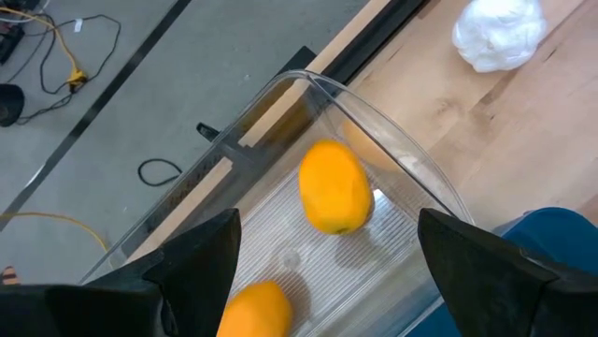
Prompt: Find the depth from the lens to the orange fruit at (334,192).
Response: Roughly 218 mm from the viewpoint.

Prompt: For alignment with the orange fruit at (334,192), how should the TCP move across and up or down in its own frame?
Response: Aligning the claw with the orange fruit at (334,192) in the gripper's frame takes 13 mm right and 33 mm down.

